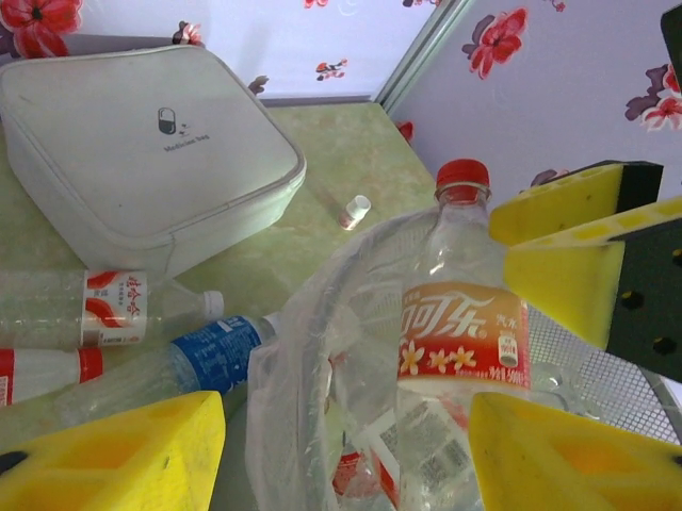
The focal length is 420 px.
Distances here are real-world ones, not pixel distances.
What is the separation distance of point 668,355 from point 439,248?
109 millimetres

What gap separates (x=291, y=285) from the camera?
518mm

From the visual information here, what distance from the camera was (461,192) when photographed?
0.23 m

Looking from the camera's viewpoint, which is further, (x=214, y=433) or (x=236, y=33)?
(x=236, y=33)

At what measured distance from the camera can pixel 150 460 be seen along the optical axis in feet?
0.20

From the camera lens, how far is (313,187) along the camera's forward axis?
62.4 cm

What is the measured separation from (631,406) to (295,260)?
37.6cm

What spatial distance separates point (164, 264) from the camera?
0.41 metres

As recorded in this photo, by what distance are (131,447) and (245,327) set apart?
33.5cm

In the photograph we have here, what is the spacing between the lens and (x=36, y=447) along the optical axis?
0.216ft

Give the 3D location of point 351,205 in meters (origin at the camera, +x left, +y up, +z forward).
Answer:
(-0.014, 0.068, 0.583)

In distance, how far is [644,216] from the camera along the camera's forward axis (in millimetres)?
131

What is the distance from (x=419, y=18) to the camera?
0.72m

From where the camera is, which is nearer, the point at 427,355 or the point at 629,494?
the point at 629,494

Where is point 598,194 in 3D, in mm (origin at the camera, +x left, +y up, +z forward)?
(-120, 28, 194)

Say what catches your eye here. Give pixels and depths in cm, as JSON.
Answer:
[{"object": "blue-labelled bottle", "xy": [213, 357], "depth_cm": 36.6}, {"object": "white bag", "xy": [149, 149], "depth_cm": 41.2}, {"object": "red-capped bottle", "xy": [464, 319], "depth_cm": 18.7}]
